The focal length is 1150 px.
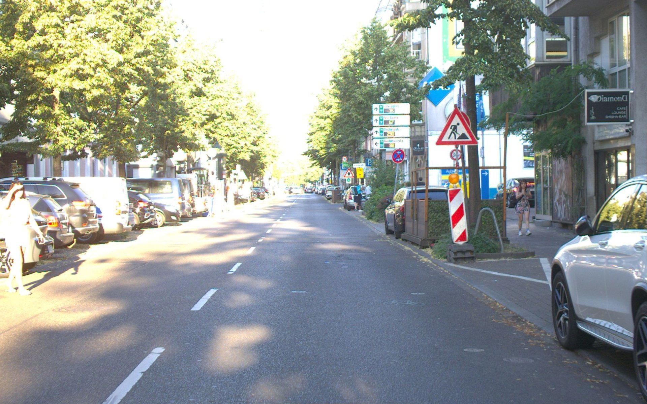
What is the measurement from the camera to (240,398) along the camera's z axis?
8.26m

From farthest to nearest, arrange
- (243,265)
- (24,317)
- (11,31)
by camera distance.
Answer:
1. (11,31)
2. (243,265)
3. (24,317)

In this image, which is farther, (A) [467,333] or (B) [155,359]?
(A) [467,333]

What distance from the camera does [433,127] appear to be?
7039 centimetres

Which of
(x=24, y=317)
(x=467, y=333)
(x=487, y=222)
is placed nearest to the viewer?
(x=467, y=333)

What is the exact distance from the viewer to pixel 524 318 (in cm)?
1343

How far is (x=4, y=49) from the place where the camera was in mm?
32927

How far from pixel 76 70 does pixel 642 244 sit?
25.9m

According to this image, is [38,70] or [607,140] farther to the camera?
[38,70]

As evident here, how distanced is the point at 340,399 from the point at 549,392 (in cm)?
163

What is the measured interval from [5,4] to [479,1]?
1664 cm

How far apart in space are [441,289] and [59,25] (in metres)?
19.8

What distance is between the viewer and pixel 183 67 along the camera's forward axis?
43523 mm

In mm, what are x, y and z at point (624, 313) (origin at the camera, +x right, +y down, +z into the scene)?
(2289, 869, 8726)

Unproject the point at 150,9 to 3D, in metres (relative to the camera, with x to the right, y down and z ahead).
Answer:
(-4.93, -5.43, 33.43)

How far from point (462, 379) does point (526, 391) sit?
766 millimetres

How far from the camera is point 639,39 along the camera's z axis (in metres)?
26.9

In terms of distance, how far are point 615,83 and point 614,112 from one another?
8.08 ft

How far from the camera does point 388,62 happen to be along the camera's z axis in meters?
59.2

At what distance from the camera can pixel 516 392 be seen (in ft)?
28.3

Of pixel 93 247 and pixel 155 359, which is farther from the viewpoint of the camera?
pixel 93 247

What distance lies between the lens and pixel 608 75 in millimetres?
28293

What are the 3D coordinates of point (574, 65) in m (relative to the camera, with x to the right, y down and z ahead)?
(6.82, -3.54, 31.14)
